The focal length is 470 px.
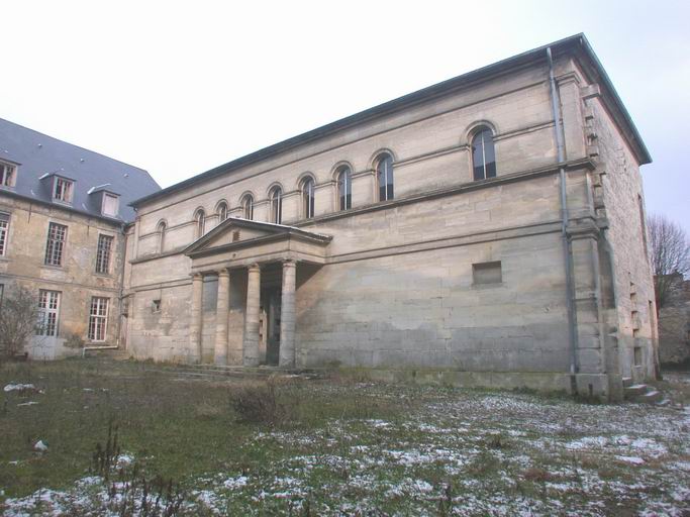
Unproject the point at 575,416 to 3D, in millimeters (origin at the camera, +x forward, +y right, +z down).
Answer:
(8898, 4341, 2979)

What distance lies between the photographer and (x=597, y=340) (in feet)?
38.6

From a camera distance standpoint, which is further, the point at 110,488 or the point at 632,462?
the point at 632,462

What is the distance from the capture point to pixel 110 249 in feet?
98.5

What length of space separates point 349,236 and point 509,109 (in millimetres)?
6809

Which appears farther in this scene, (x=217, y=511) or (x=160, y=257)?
(x=160, y=257)

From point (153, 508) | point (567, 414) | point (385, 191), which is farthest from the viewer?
point (385, 191)

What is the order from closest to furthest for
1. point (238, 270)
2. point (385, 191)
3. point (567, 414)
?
point (567, 414)
point (385, 191)
point (238, 270)

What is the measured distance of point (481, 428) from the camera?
726cm

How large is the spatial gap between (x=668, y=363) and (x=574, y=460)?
24.8 metres

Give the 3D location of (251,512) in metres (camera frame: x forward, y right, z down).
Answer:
(3.72, -0.74, 2.00)

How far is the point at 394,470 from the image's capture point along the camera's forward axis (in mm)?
4887

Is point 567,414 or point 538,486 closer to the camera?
point 538,486

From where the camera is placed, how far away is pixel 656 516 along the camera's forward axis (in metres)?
3.82

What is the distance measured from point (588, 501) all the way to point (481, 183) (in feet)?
36.8

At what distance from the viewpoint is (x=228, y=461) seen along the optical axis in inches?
199

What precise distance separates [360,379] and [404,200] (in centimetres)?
604

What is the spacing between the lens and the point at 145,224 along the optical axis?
2730 cm

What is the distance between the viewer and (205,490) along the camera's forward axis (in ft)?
13.7

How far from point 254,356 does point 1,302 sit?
591 inches

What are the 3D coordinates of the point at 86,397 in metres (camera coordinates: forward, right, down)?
(9.49, -5.20, 2.79)

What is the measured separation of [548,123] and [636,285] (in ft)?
22.5

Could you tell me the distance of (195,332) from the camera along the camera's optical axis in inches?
799
